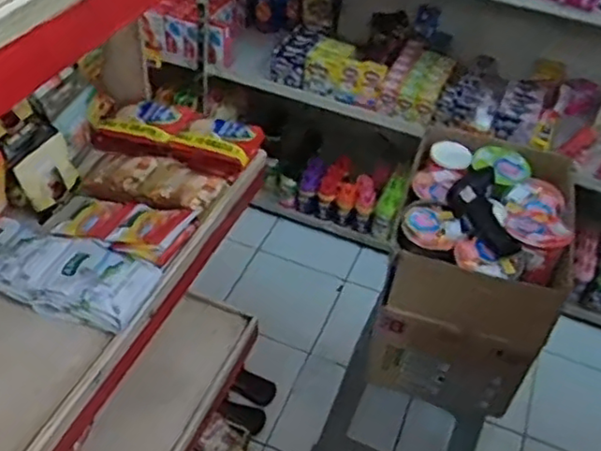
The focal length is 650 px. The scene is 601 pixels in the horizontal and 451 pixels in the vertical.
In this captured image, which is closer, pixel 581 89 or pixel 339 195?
pixel 581 89

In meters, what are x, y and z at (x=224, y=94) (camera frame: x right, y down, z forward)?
(-0.242, -0.414, 2.059)

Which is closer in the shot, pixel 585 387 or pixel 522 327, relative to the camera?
pixel 522 327

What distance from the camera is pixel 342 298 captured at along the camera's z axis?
6.462 feet

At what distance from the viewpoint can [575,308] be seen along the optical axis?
1939 millimetres

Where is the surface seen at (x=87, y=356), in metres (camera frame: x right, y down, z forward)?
(-0.230, 0.141, 0.700)

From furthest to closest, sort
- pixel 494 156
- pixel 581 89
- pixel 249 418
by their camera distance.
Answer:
pixel 581 89 > pixel 249 418 > pixel 494 156

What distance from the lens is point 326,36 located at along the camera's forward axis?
1851mm

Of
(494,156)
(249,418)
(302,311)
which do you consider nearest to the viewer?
(494,156)

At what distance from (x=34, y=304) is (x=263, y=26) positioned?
1.52 metres

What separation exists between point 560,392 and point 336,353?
60.9 centimetres

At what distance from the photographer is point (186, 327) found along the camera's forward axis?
1.19 metres

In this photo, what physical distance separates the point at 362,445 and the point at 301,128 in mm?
1086

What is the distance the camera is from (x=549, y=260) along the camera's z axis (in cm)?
101.2

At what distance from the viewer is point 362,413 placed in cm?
146.3

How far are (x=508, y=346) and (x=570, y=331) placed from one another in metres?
0.97

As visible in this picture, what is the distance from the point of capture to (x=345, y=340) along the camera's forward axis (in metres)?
1.86

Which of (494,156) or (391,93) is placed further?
(391,93)

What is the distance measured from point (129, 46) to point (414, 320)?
61.2 cm

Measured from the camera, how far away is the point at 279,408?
1695mm

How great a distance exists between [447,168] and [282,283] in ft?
3.14

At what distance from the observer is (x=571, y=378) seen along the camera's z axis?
178.3cm

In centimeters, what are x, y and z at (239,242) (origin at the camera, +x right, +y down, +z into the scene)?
(-19.6, 5.5, 207.5)
